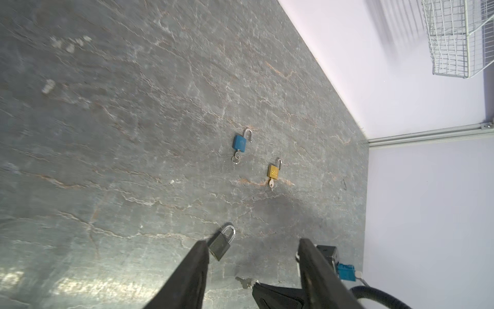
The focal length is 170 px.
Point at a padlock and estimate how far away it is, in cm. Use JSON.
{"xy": [221, 243], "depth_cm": 28.1}
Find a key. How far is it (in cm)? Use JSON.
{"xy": [244, 282], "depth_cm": 30.8}
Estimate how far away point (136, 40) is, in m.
0.24
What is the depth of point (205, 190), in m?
0.28
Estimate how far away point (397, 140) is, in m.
0.80
